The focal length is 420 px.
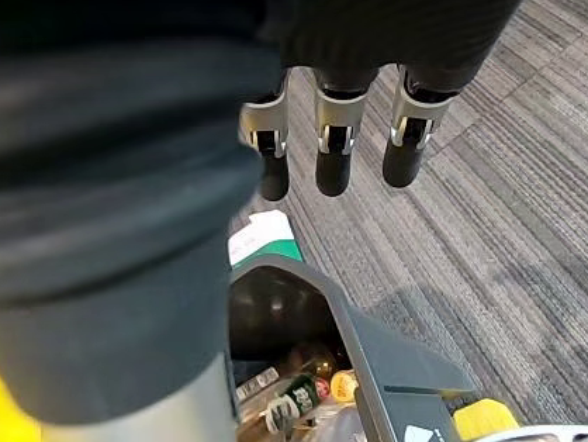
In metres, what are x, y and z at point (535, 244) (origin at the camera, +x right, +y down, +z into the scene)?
(0.317, 0.031, 0.545)

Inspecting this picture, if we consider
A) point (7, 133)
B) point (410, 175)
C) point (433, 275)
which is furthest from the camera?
point (433, 275)

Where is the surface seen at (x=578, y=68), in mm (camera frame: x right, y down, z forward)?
(403, -216, 577)

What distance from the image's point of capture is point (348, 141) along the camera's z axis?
162mm

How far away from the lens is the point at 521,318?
53.0 cm

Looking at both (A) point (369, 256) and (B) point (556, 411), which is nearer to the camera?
(B) point (556, 411)

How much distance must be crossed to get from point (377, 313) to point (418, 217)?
0.530 ft

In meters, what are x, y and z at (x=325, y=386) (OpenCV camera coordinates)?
(0.031, 0.163, 0.421)

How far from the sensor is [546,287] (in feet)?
1.712

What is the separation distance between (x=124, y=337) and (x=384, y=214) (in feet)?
2.173

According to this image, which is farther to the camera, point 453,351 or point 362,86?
point 453,351

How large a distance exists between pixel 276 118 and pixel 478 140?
58.1 cm

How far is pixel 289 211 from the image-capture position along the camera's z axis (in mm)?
824

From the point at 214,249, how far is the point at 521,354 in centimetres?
56.5

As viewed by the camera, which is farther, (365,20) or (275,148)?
(275,148)

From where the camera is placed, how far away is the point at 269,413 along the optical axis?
430 mm

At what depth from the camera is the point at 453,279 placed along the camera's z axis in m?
0.595

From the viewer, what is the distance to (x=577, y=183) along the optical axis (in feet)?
1.758

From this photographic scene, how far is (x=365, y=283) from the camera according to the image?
0.677 m

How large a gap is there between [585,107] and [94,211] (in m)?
0.676

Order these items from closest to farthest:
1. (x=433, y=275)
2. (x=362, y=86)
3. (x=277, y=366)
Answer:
(x=362, y=86)
(x=277, y=366)
(x=433, y=275)

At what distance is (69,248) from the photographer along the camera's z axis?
0.161 feet

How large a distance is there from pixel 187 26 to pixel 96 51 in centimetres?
1.1
